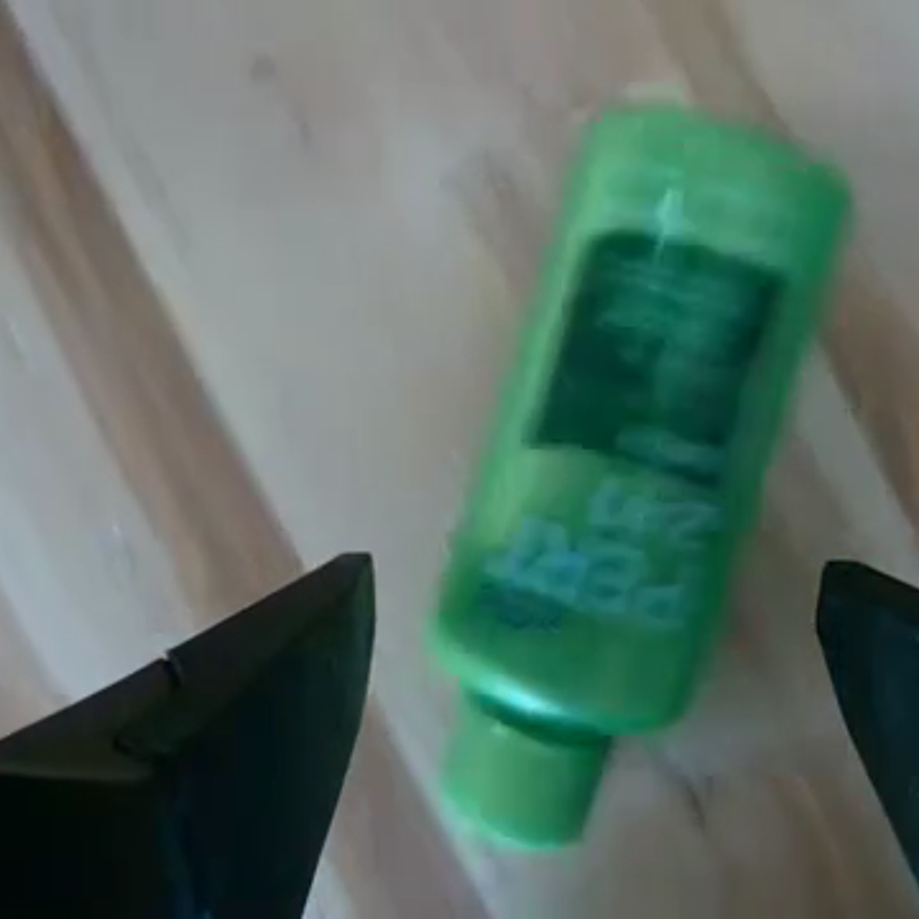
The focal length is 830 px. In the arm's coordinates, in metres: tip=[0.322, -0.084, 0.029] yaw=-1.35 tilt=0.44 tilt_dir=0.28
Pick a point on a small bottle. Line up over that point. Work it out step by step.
Small bottle: at (636, 437)
Going straight down, the gripper lands at: (602, 611)
Gap right in the picture ≈ 0.004 m
Gap up in the picture ≈ 0.022 m
Picture right, in the arm's axes = (cos(yaw), sin(yaw)) = (cos(-1.35), sin(-1.35)) = (0.219, -0.976)
Picture up, in the arm's axes = (-sin(yaw), cos(yaw)) = (0.976, 0.219)
Move = gap right × picture right + gap up × picture up = 0.004 × (0.219, -0.976) + 0.022 × (0.976, 0.219) = (0.022, 0.001) m
Target = tip + move = (0.322, -0.084) + (0.022, 0.001) = (0.344, -0.083) m
Length of the move = √(0.022² + 0.001²) = 0.022 m
Lined up before the move (within 0.02 m)? 0.022 ≥ 0.02, so no
